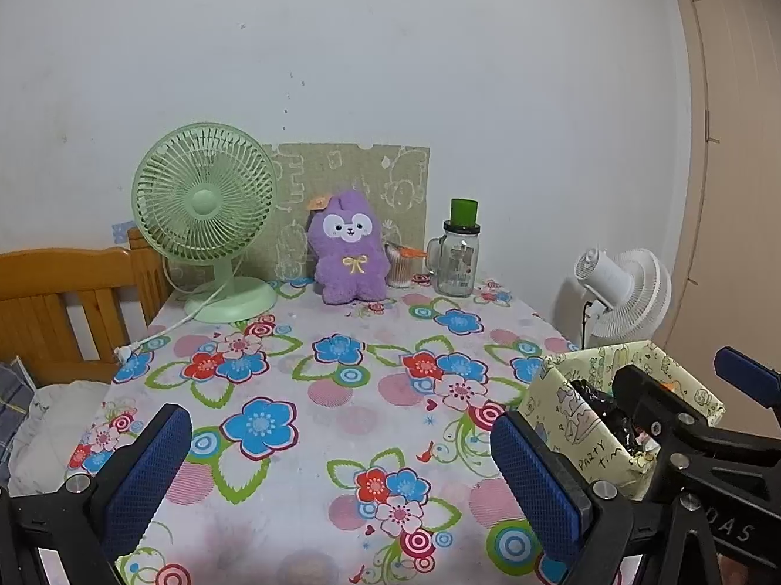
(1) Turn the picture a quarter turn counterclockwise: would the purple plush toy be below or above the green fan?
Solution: Above.
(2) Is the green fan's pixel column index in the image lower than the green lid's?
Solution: Yes.
